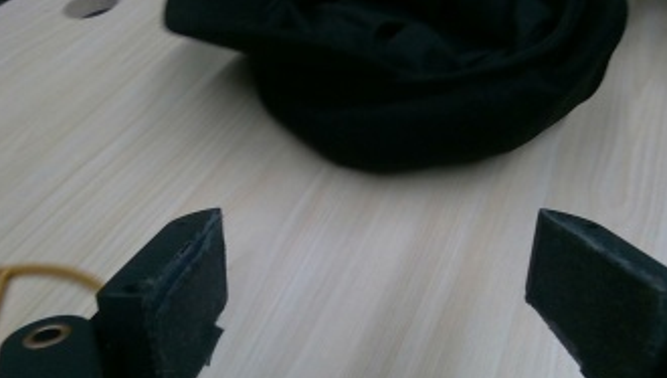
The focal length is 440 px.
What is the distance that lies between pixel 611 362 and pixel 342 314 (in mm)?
144

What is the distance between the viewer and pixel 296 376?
0.626 feet

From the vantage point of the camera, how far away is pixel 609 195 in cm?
24.0

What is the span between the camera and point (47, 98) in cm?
32.8

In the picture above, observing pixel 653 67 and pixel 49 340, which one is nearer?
pixel 49 340

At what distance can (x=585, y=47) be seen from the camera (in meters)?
0.220

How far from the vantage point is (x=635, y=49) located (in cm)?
31.9

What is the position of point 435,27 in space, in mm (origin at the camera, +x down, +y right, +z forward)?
(-119, 75, 327)

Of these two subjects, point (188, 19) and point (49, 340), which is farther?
point (188, 19)

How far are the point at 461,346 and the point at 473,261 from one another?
45 millimetres

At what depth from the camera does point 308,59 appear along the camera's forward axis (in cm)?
23.7

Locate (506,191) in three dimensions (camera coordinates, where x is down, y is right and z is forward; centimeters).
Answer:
(0.1, 9.8, 24.7)

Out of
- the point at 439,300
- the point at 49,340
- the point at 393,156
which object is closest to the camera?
the point at 49,340

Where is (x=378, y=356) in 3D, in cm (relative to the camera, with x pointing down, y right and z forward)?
(7.5, 2.0, 19.4)

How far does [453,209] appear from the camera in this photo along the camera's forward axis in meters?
0.241

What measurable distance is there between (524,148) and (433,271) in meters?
0.105

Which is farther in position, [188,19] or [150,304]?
[188,19]

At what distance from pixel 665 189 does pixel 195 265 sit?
26.5 cm

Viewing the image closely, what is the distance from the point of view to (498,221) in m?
0.234

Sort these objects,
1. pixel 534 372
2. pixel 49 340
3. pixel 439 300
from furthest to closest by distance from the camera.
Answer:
pixel 439 300, pixel 534 372, pixel 49 340

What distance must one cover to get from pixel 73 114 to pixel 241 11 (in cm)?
14.0

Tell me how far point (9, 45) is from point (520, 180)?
1.378 ft

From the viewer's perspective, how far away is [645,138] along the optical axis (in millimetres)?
265
